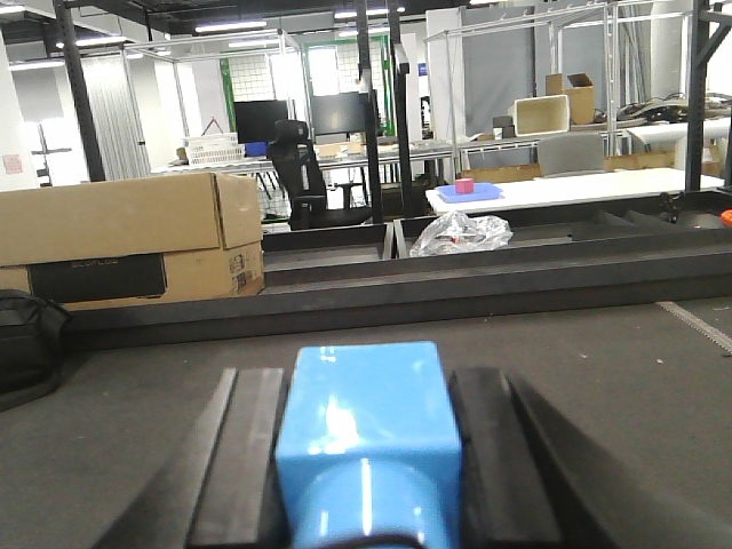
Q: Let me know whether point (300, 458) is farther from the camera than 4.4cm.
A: Yep
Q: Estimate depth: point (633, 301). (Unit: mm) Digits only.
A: 940
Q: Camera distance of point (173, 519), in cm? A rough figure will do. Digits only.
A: 7
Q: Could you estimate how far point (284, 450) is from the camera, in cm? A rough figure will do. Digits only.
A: 8
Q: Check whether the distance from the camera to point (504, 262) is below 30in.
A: Nope
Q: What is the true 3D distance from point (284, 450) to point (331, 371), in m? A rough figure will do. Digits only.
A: 0.02
